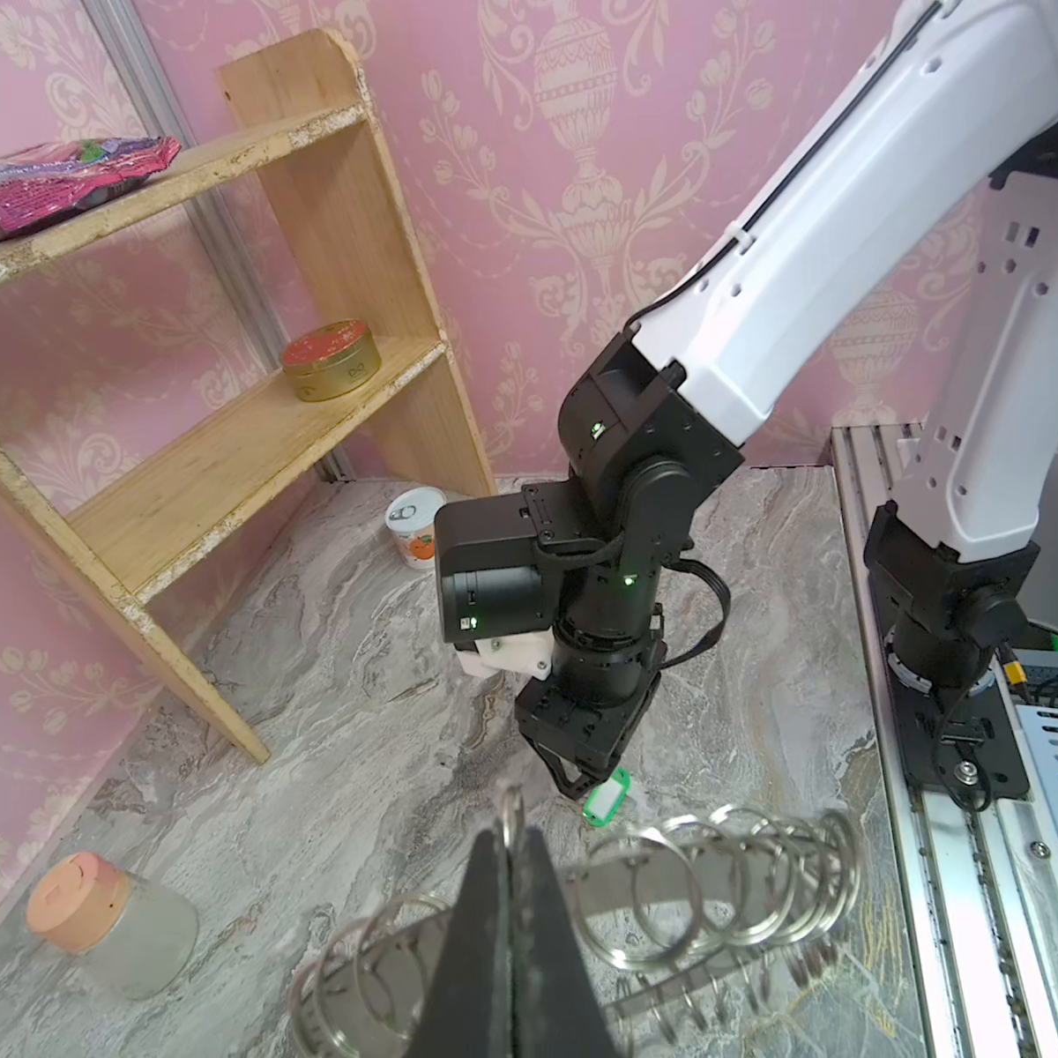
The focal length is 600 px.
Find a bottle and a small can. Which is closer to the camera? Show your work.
Bottle: pixel (116, 920), depth ≈ 41.0 cm
Small can: pixel (334, 354), depth ≈ 59.1 cm
Depths: 41.0 < 59.1
Closer to the camera: bottle
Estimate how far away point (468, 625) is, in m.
0.299
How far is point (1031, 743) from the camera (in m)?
0.416
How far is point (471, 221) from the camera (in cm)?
68.1
